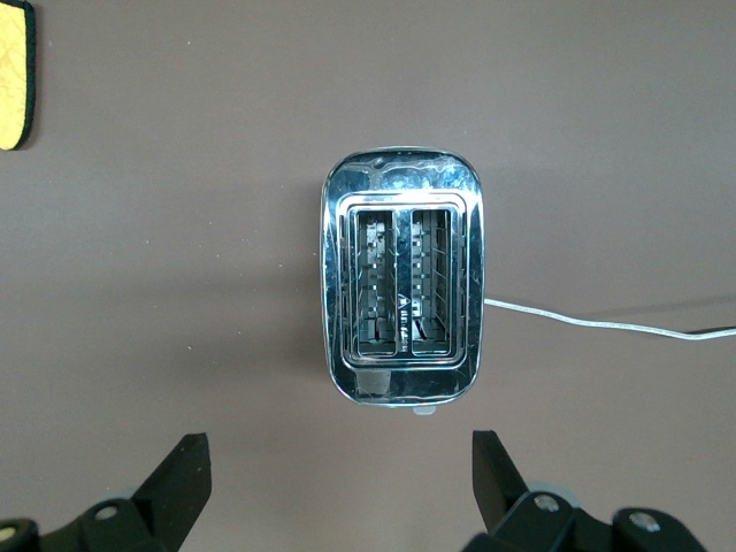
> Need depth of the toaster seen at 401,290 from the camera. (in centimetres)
42.4cm
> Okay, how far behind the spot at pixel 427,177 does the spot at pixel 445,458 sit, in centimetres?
22.6cm
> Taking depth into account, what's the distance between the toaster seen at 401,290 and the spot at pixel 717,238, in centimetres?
47.1cm
